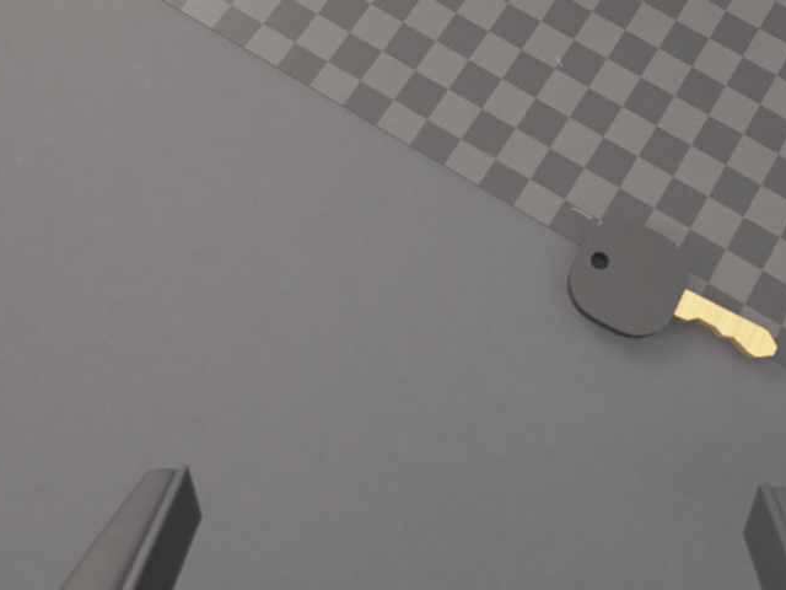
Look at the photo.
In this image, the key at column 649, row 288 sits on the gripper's right.
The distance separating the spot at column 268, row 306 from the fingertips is 70 millimeters.
